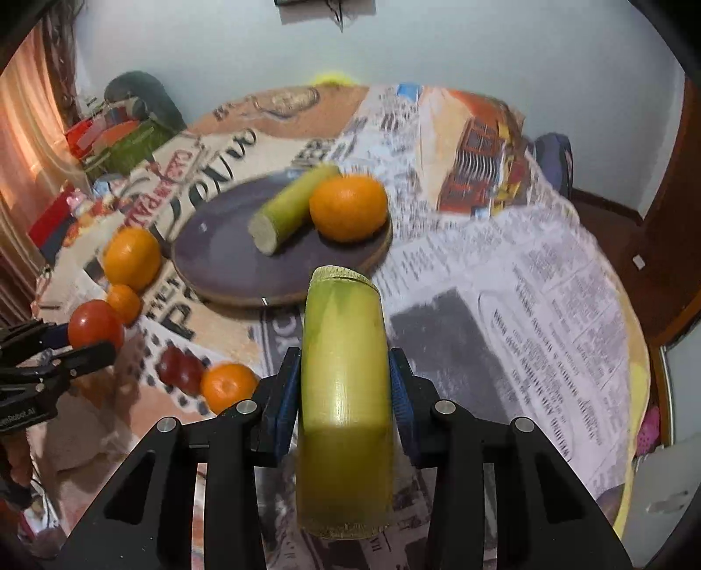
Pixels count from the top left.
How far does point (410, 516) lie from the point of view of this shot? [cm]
It's about 10.0 cm away.
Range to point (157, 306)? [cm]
Around 19.5 cm.
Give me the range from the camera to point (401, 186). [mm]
It's 260 mm away.
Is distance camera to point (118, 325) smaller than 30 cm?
Yes
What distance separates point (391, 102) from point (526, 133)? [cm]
Estimated: 107.7 cm.
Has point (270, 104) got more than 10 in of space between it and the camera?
Yes
